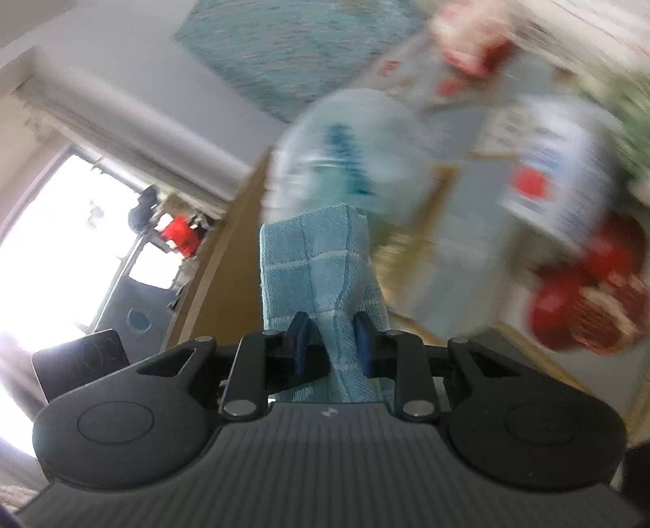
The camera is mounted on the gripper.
[INFO] the spot at [141, 238] camera distance: 7.9 feet
[INFO] the spot at [208, 321] camera range: 1.0 feet
[INFO] range the spot at [208, 321] to the spot at [139, 349]: 7.5 feet
[INFO] direct distance the spot at [70, 201]–the spot at [174, 113]: 5.9 feet
